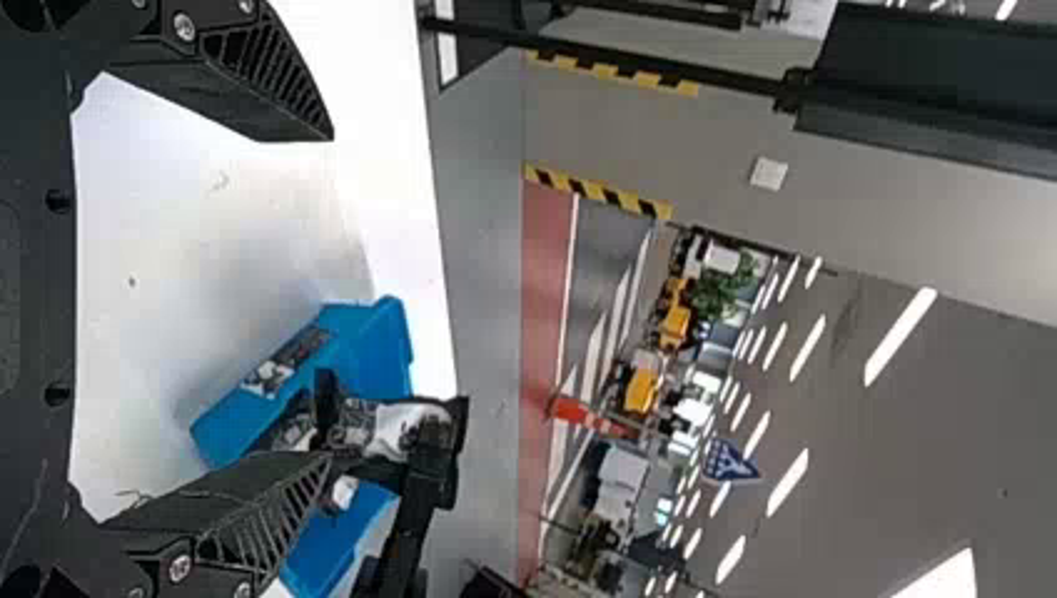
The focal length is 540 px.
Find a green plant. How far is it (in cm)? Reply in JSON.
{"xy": [714, 292], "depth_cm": 1102.4}
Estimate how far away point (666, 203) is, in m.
2.581
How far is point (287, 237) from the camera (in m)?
0.490
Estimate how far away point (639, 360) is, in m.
9.147
